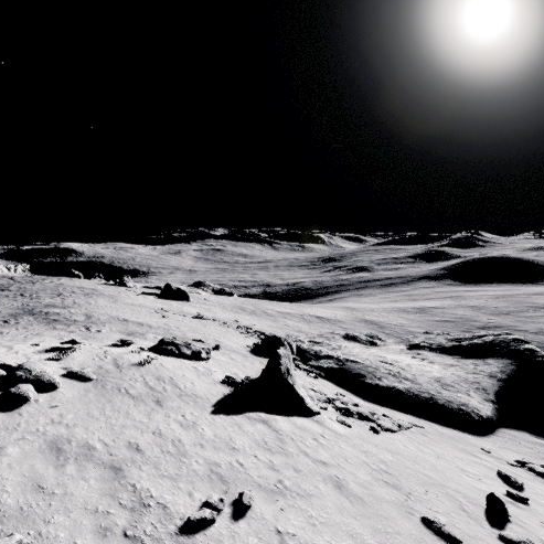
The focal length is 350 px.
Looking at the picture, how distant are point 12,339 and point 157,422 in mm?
16713

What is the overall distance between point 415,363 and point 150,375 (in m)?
25.7

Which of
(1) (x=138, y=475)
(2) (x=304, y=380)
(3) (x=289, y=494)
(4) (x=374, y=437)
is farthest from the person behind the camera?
(2) (x=304, y=380)

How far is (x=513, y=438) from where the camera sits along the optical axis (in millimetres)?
22291

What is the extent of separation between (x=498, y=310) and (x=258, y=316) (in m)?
52.2

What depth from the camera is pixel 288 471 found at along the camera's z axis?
10.8m

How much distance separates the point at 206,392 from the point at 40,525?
340 inches

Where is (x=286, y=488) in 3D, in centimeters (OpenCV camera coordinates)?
(42, 646, 999)

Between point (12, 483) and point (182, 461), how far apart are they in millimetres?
4127

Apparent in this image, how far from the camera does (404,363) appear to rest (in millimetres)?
31163

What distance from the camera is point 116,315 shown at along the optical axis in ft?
116

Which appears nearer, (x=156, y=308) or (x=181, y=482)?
(x=181, y=482)

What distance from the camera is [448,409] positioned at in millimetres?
23537

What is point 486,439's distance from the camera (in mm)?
21239

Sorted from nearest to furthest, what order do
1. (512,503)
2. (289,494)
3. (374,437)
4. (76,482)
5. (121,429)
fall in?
(76,482) < (289,494) < (121,429) < (512,503) < (374,437)

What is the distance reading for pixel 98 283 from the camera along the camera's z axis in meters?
68.1

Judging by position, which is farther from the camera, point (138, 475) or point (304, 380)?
point (304, 380)

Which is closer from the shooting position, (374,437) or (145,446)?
(145,446)

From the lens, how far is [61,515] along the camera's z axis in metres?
7.10

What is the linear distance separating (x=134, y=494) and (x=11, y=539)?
2560 mm

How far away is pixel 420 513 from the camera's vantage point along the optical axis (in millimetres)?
10391

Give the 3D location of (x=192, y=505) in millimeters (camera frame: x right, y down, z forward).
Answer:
(-1987, 5898, 8367)

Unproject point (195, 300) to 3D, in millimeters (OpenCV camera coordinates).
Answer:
(-13978, 5728, 64240)
